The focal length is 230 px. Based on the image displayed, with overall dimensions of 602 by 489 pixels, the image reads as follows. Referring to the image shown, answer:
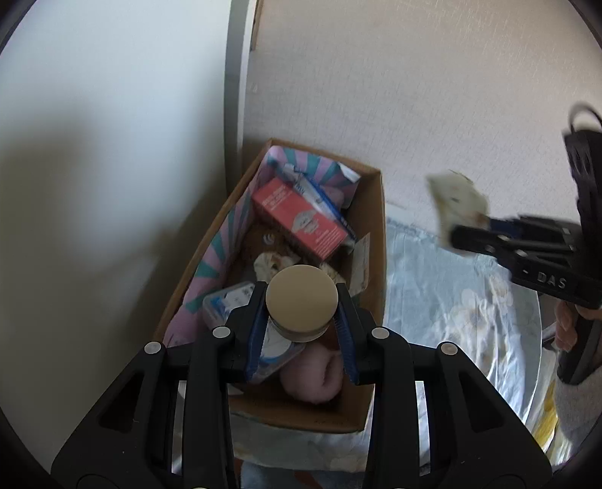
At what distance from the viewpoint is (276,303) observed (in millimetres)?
101

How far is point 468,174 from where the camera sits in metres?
0.310

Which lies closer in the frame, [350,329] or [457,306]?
[350,329]

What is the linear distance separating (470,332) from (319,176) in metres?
0.422

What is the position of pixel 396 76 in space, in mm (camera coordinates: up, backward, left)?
(222, -230, -126)

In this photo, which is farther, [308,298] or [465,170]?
[465,170]

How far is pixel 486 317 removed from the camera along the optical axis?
368 millimetres

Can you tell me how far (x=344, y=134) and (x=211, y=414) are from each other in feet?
1.154

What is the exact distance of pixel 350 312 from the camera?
0.092 meters

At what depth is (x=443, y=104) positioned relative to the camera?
23.7 centimetres

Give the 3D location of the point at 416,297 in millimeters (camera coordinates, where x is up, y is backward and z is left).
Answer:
(-98, -386, -214)

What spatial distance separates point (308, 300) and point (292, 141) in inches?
12.05

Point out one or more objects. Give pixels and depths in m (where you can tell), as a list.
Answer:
- round tan-lidded jar (300, 304): 0.101 m
- brown cardboard box (371, 263)

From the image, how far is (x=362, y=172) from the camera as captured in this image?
35.7 cm

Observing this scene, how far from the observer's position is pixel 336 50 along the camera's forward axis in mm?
226

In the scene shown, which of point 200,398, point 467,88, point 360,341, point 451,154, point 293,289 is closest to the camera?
point 200,398

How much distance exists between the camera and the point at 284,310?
9.9 cm

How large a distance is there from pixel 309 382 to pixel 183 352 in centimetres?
20.3
